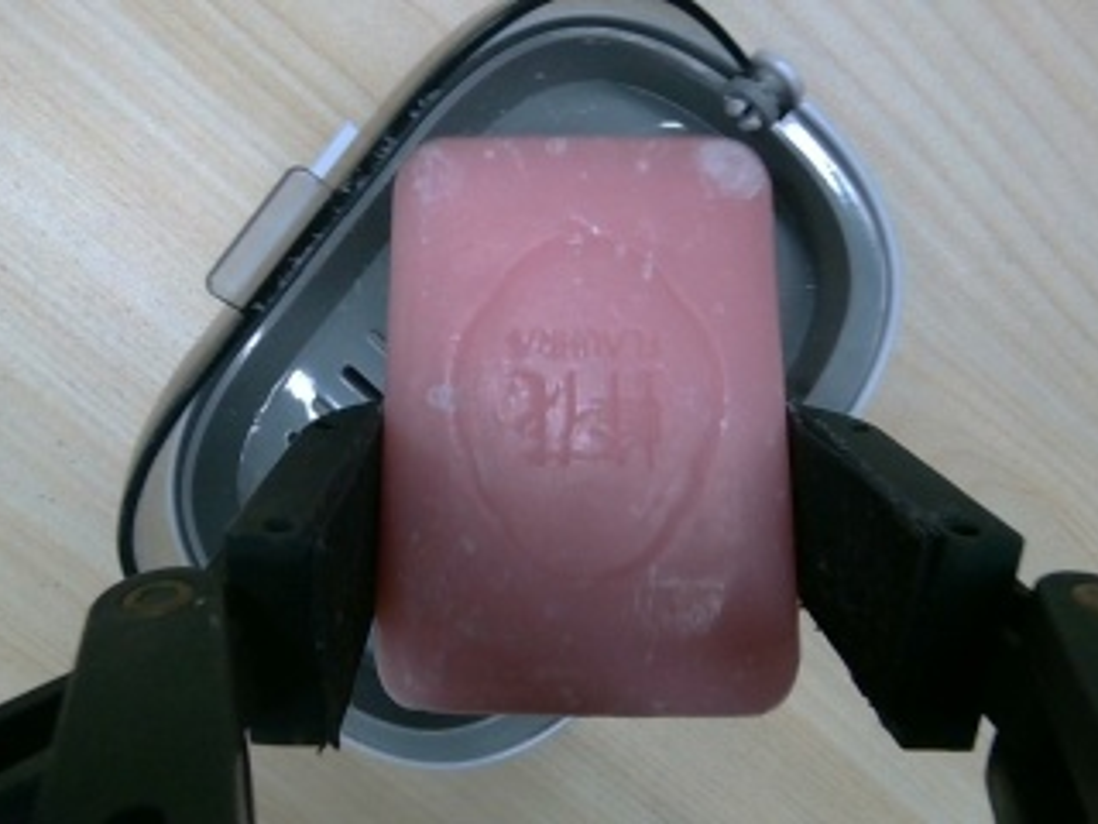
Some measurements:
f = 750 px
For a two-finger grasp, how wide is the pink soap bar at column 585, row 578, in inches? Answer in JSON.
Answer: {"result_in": 1.9}
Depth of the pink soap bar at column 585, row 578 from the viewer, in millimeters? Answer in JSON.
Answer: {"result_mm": 86}
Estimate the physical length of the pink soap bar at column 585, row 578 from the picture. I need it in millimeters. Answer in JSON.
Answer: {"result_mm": 68}
